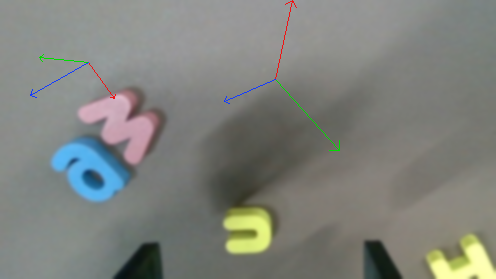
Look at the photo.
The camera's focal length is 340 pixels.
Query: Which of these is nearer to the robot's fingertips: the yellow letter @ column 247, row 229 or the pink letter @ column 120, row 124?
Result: The yellow letter.
